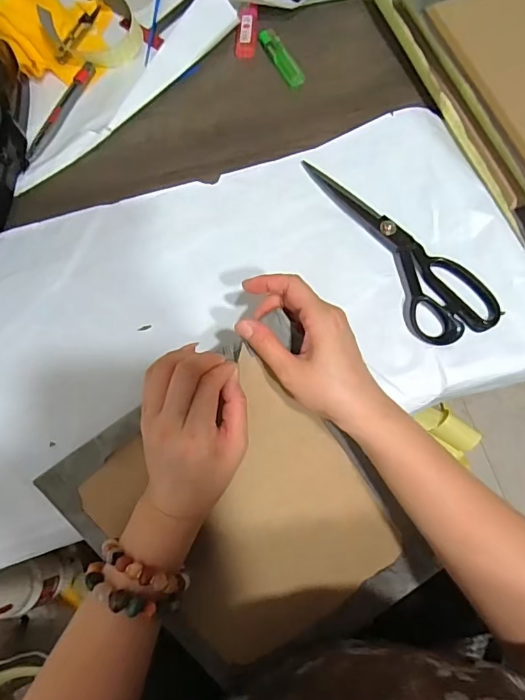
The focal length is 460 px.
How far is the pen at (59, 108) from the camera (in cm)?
52.3
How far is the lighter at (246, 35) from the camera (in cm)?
55.0
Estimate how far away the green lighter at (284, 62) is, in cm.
54.1
